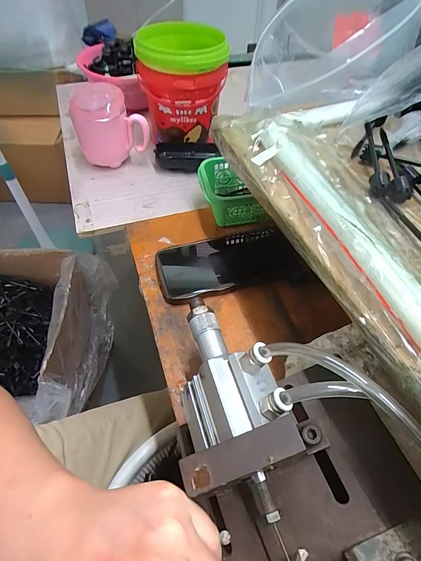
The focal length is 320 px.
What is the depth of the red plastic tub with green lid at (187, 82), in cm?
49.8
